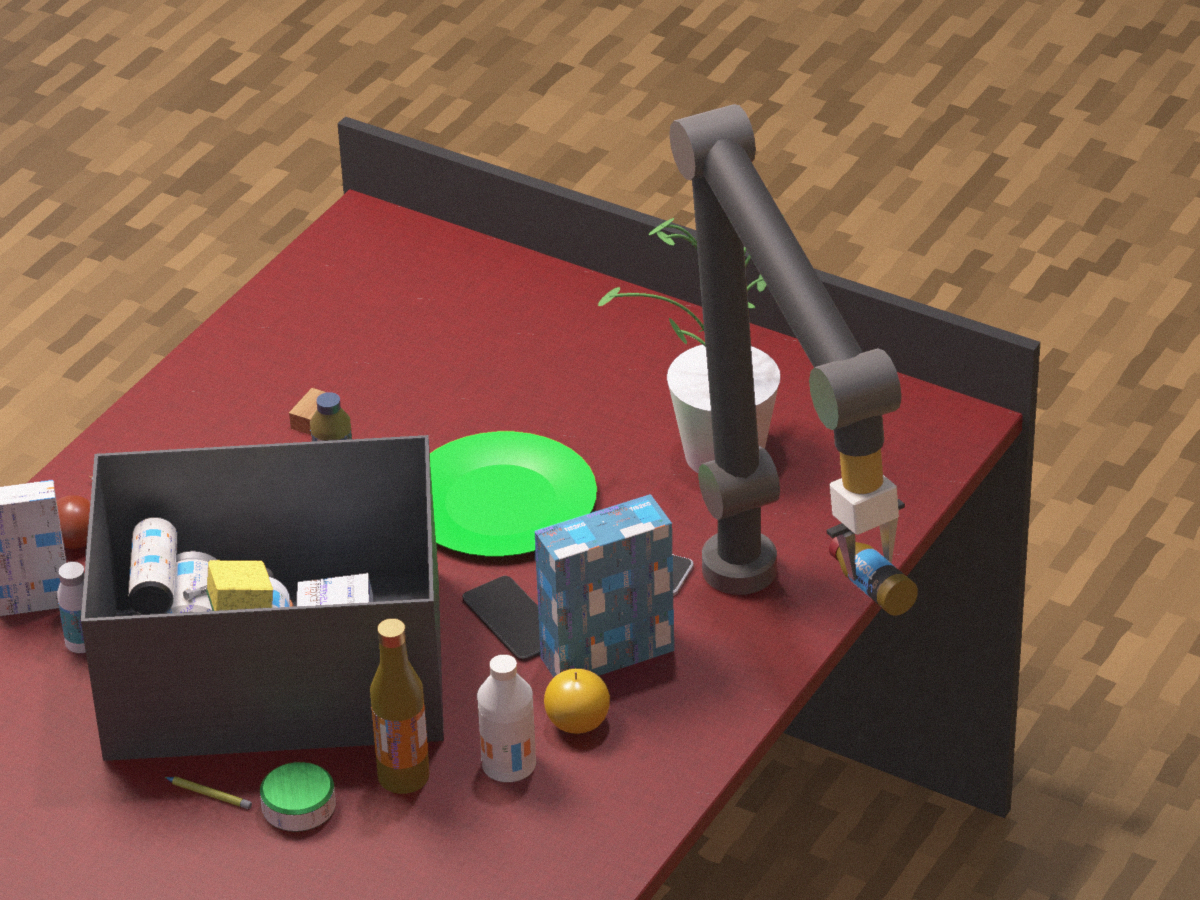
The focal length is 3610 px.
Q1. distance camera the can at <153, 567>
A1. 4.28 meters

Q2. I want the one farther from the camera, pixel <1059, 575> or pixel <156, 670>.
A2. Pixel <1059, 575>

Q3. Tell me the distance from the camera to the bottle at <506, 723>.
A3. 4.13 meters

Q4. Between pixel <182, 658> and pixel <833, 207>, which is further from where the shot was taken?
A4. Pixel <833, 207>

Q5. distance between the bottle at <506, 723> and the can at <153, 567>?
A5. 0.48 meters

